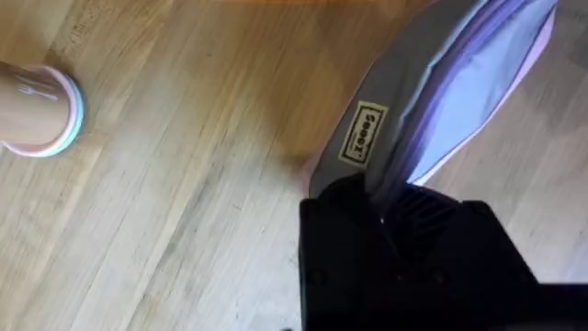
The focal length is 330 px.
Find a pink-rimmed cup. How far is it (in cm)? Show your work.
Position in the image: (37, 110)
Endpoints: (42, 65), (42, 156)
Apparent span = 156 - 65 = 91 px
Actual span ≈ 7.7 cm
Distance from the camera = focal length · actual span / apparent span = 330 · 7.7 / 91 = 27.9 cm
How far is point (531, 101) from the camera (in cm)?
24.7
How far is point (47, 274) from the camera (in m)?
0.295
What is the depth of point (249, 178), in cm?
27.4
